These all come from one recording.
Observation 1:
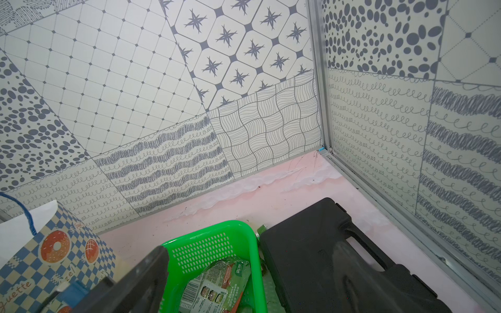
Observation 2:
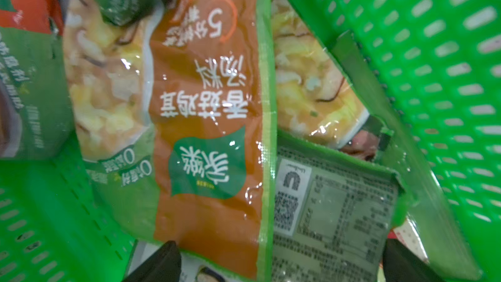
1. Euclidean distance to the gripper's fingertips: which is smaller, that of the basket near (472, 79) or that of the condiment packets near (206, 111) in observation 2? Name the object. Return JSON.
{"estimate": "condiment packets"}
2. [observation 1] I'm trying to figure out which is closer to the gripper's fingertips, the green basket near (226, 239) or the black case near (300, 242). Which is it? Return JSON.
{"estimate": "black case"}
